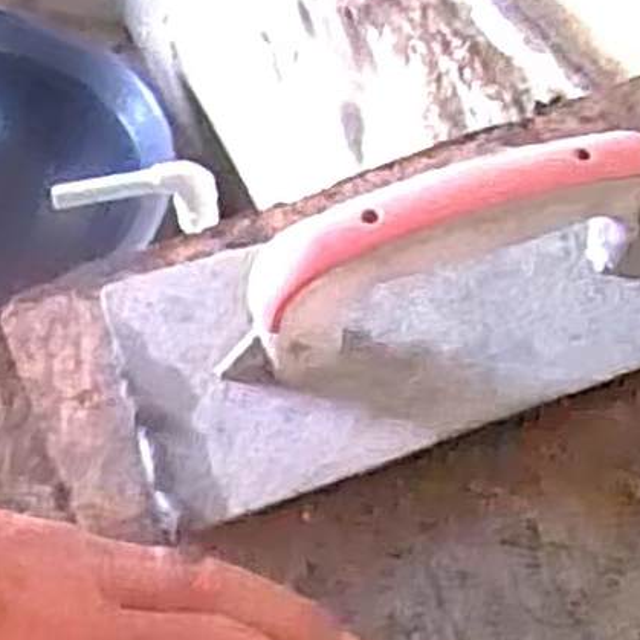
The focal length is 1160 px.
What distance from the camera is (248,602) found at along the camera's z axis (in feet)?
1.093

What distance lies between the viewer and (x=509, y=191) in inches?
15.14

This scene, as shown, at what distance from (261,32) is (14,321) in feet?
2.507

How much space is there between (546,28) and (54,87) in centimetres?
110.3

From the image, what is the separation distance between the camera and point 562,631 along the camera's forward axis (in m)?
0.360

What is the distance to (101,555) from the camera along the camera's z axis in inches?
13.55

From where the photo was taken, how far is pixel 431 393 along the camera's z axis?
0.403m

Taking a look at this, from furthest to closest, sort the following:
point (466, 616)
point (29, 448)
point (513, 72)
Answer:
point (513, 72) → point (29, 448) → point (466, 616)

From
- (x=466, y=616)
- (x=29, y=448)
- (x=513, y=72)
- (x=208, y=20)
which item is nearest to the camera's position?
(x=466, y=616)

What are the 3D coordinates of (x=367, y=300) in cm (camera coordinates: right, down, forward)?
(1.7, -0.7, 42.4)

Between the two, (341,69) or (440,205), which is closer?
(440,205)

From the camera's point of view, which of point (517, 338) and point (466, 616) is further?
point (517, 338)

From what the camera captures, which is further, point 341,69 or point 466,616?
point 341,69

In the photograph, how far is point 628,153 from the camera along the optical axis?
0.393 meters

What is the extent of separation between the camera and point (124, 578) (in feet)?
1.092

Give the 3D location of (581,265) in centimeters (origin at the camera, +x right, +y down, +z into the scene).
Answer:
(9.8, -2.1, 43.4)

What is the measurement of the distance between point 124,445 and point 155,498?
0.026 m

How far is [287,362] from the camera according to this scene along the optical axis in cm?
40.1

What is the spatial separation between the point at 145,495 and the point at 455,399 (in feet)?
0.358

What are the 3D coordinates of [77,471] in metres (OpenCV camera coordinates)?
(-0.081, 0.050, 0.395)

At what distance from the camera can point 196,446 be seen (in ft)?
1.296

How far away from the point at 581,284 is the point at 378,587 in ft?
0.451

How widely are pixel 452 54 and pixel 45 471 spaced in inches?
18.10
